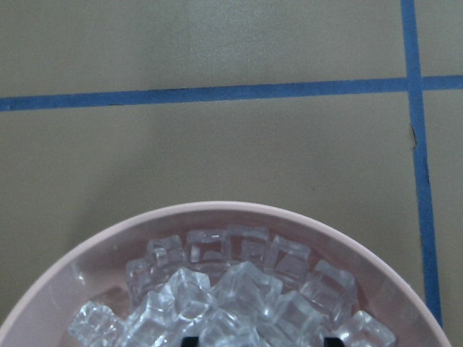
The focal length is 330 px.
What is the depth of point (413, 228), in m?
0.231
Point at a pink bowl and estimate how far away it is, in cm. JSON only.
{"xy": [90, 269], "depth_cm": 15.9}
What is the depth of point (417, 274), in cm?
22.8
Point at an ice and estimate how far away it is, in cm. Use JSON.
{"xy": [362, 330], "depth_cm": 17.1}
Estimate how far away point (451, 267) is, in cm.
22.9
